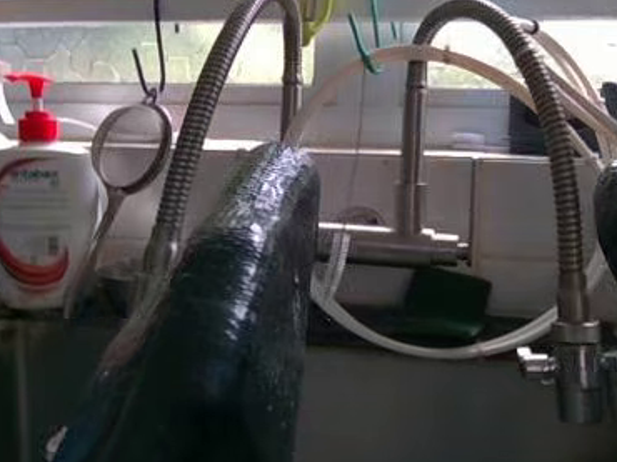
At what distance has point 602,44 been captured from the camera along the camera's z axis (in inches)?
20.14

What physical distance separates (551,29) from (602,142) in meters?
0.16

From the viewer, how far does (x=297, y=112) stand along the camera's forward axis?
0.49m

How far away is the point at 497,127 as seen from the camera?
55.5 cm

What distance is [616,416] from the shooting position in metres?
0.33

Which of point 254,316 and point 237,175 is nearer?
point 254,316

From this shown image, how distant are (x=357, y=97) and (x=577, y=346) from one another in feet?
0.87

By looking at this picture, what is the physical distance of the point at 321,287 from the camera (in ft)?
1.55

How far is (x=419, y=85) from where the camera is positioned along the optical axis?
0.47 meters

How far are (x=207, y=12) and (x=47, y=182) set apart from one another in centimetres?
19.1

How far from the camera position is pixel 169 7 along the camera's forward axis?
580 millimetres

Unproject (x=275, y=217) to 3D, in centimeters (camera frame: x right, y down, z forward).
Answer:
(-0.3, -0.2, 7.7)

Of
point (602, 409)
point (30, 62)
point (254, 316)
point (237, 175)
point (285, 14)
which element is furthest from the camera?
point (30, 62)

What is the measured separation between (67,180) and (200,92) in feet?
0.76

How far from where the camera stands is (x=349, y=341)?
486 mm

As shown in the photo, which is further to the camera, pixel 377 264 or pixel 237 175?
pixel 377 264

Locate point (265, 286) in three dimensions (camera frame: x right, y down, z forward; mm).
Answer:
(-4, 5, 67)

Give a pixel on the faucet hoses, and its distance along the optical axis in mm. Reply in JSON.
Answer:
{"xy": [417, 120], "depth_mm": 467}
